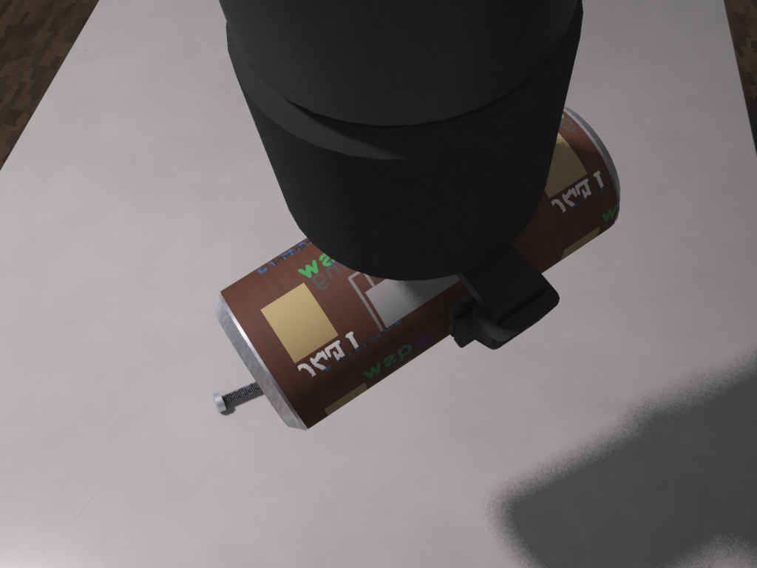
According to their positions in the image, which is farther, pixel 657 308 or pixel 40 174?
pixel 40 174

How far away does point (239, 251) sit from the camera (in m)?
0.493

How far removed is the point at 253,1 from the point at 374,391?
0.345 meters

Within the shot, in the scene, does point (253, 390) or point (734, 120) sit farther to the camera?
point (734, 120)

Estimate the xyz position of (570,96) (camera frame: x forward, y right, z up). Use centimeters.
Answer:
(59.8, 15.2, 14.9)

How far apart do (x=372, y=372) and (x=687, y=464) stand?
10.65 inches

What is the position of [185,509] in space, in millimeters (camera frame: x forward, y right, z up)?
(396, -101, -118)

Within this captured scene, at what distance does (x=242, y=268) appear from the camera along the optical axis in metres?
0.486

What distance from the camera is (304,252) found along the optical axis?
0.235 metres

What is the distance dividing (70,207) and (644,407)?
15.33 inches

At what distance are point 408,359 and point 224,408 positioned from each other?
20.7 centimetres

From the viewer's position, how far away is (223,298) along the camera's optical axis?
0.766 ft

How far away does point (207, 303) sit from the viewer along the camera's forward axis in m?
0.469

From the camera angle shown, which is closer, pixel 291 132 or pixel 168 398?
pixel 291 132

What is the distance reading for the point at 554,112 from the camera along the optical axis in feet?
0.489

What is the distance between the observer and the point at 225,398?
0.425 metres

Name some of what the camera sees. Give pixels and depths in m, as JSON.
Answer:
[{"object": "bolt", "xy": [233, 396], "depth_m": 0.426}]

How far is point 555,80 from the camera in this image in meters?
0.139
